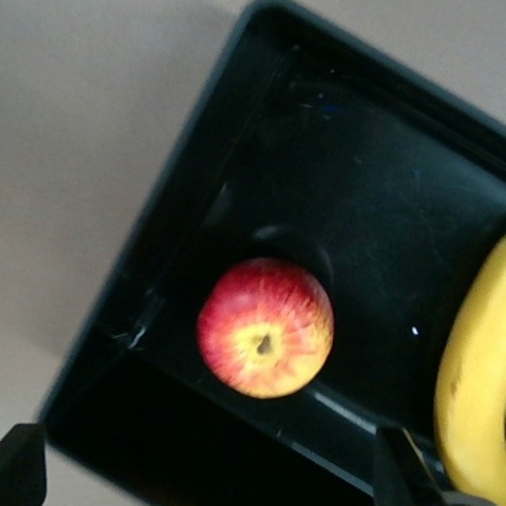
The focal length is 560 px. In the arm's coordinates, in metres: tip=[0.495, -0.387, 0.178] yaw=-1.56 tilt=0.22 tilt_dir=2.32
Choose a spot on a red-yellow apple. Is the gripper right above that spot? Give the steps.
Red-yellow apple: pixel (266, 314)
Where the gripper would land: (263, 312)
Gap right in the picture ≈ 0.001 m
Gap up in the picture ≈ -0.001 m
Picture right, in the arm's axes = (cos(yaw), sin(yaw)) = (cos(-1.56), sin(-1.56)) = (0.011, -1.000)
Picture up, in the arm's axes = (-sin(yaw), cos(yaw)) = (1.000, 0.011)
Move = gap right · picture right + gap up · picture up = 0.001 · (0.011, -1.000) + (-0.001) · (1.000, 0.011) = (-0.001, -0.001) m
Target = tip + move = (0.495, -0.387) + (-0.001, -0.001) = (0.494, -0.388) m
Length of the move = √((-0.001)² + (-0.001)²) = 0.001 m
Lined up (within 0.02 m)? 0.001 < 0.02, so yes
